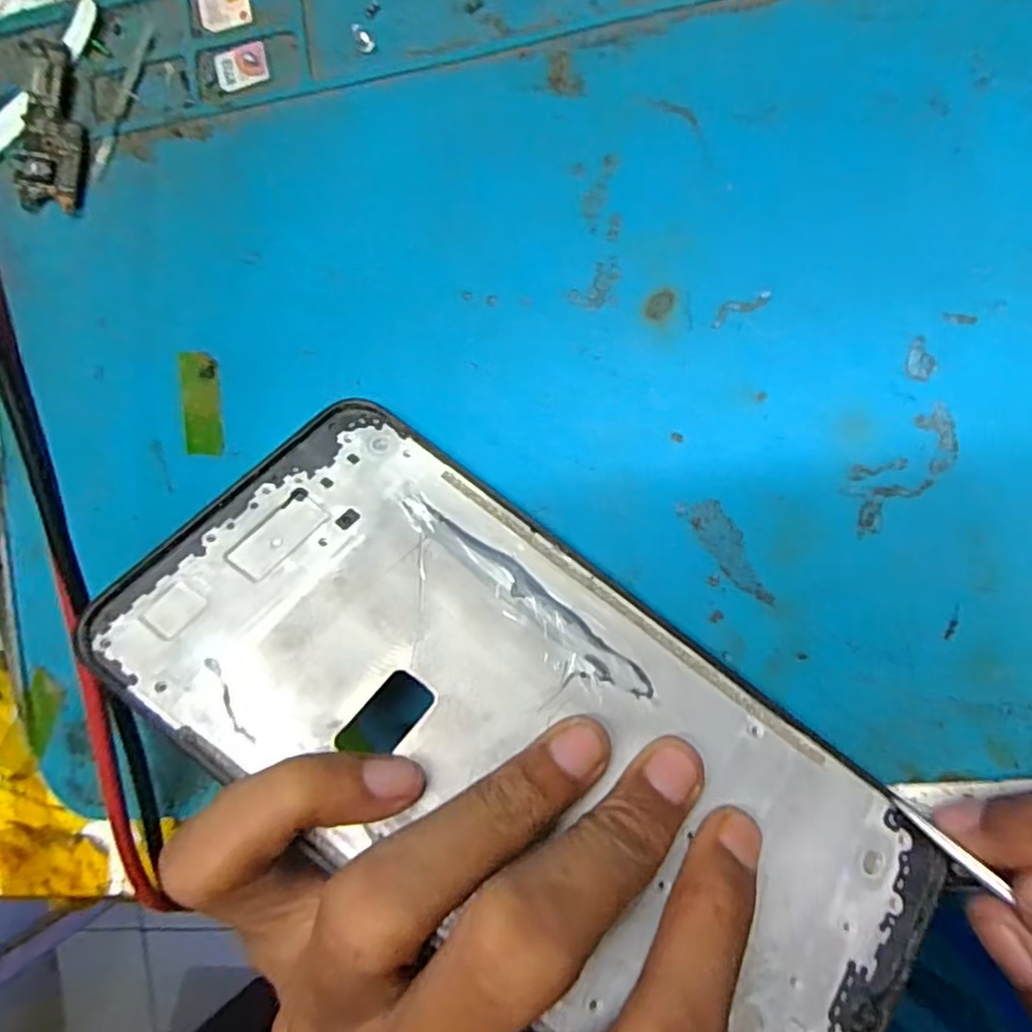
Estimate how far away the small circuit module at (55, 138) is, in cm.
15.7
